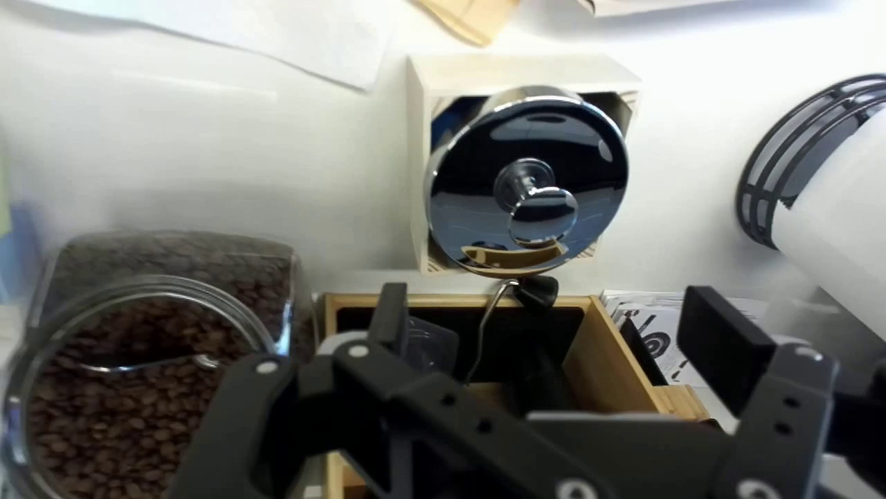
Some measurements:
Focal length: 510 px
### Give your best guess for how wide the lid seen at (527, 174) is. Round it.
13 cm

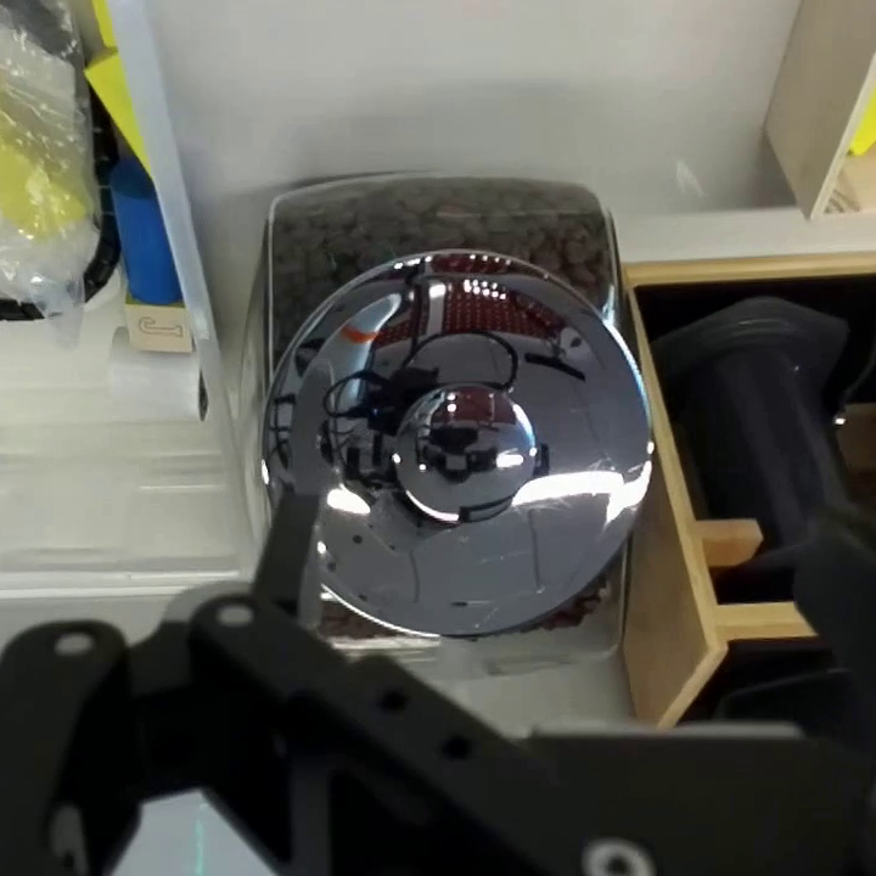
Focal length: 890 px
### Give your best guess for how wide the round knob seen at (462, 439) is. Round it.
4 cm

